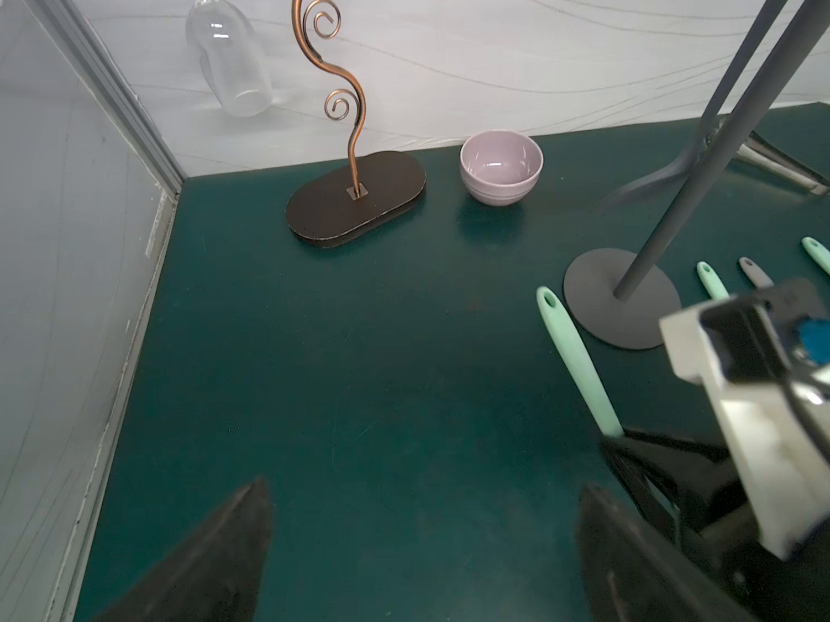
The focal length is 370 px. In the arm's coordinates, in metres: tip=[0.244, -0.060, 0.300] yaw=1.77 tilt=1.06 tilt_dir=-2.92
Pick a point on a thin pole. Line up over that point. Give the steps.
Thin pole: pixel (824, 13)
Spot straight below the gripper: (430, 547)
Error right in the picture ≈ 0.232 m
Error up in the picture ≈ 0.237 m
Picture right, in the arm's axes = (cos(yaw), sin(yaw)) = (cos(1.77), sin(1.77)) = (-0.198, 0.980)
Picture up, in the arm's axes = (-sin(yaw), cos(yaw)) = (-0.980, -0.198)
Move = error right * picture right + error up * picture up = 0.232 * (-0.198, 0.980) + 0.237 * (-0.980, -0.198) = (-0.278, 0.180) m
Goal = tip + move = (0.244, -0.060) + (-0.278, 0.180) = (-0.034, 0.120) m
Length of the move = sqrt((-0.278)^2 + 0.180^2) = 0.331 m
Already lined up (within 0.02 m)? 0.331 >= 0.02, so no
